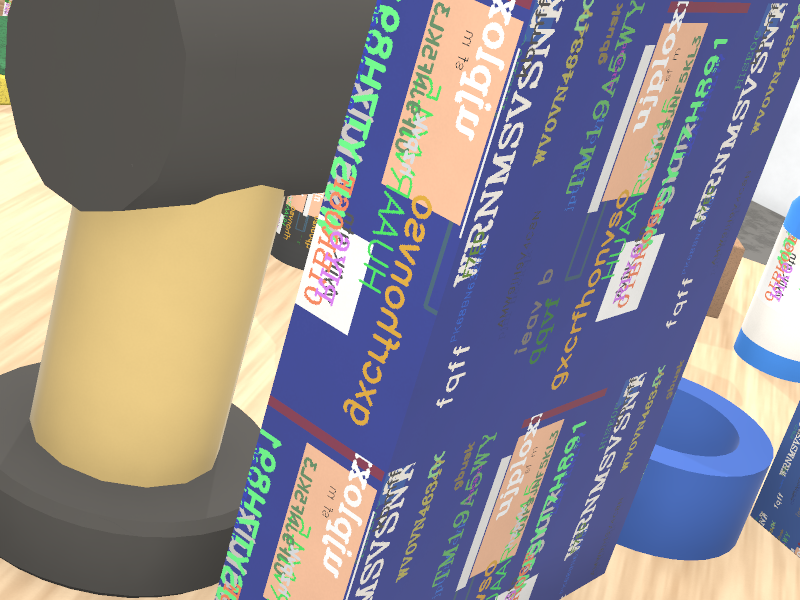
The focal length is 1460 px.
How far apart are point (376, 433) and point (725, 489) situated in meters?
0.28

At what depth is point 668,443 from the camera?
0.77 meters

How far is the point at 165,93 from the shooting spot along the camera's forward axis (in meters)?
0.47

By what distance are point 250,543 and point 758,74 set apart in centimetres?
25.3

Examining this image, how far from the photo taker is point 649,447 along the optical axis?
2.091 ft

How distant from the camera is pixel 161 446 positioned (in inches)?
22.02

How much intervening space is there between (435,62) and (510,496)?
18.8cm

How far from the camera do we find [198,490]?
0.57 m

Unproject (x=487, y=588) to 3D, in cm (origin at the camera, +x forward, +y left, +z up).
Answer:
(56.8, -3.4, -11.2)

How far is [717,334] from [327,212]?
585 millimetres

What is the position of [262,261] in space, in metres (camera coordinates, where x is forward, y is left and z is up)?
(0.552, 0.052, 0.015)

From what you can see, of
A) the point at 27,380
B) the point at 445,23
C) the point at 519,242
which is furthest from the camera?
the point at 27,380

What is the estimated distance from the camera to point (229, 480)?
586 millimetres

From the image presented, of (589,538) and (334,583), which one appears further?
(589,538)

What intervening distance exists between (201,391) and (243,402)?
0.17m

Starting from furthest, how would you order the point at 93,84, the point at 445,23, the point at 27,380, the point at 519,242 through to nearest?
the point at 27,380 → the point at 93,84 → the point at 519,242 → the point at 445,23

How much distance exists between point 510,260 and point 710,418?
0.33m

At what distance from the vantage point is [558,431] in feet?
1.81

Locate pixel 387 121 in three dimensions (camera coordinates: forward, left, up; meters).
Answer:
(0.440, 0.004, 0.054)

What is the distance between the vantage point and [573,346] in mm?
527

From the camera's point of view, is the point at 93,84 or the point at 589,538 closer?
the point at 93,84

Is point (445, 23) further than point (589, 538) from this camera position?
No

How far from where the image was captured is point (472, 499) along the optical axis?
520 mm
